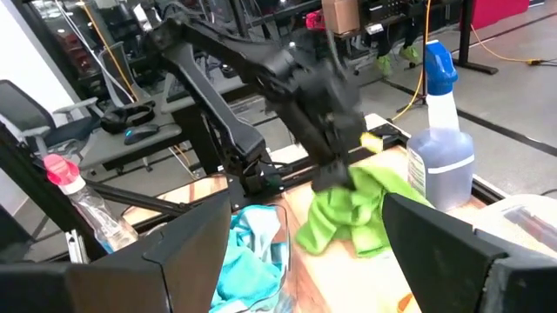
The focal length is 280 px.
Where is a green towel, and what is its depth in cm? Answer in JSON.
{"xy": [345, 209], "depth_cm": 49.8}
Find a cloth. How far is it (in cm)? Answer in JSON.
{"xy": [256, 257], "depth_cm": 41.3}
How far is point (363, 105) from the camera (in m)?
2.696
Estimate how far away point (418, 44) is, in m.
3.146
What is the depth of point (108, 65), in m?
2.476
